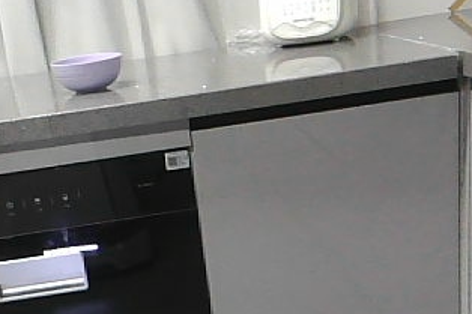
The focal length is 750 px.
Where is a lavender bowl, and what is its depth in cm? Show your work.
Position in the image: (84, 74)
Endpoints: (55, 77), (119, 68)
Span in the image = sqrt((119 - 55)^2 + (77 - 68)^2) = 65 px
True span ≈ 11.8 cm
Depth = focal length * true span / span in the image = 750 * 11.8 / 65 = 136.2 cm
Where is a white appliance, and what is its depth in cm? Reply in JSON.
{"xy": [292, 11], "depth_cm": 154.4}
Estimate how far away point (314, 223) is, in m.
1.310
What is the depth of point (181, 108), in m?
1.215
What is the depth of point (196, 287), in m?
1.336
